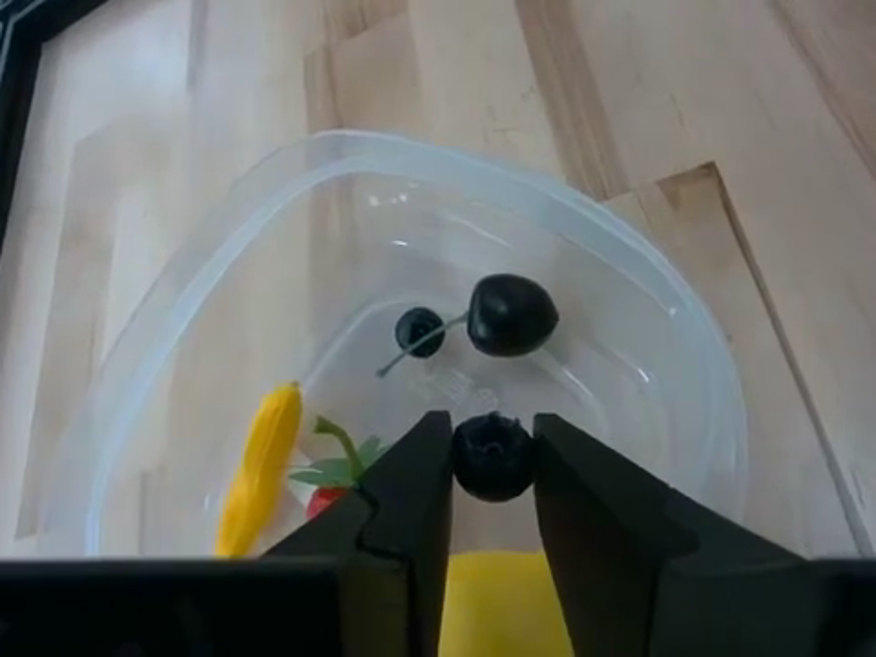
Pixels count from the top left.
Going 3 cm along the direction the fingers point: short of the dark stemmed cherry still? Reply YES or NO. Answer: YES
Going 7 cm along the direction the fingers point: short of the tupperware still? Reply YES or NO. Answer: YES
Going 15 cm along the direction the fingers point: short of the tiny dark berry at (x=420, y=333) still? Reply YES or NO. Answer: NO
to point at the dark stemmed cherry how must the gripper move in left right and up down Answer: Right 1 cm, then up 1 cm
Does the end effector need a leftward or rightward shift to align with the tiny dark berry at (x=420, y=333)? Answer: Left
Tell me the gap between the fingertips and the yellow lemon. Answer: ~4 cm
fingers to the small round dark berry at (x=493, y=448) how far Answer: ~1 cm
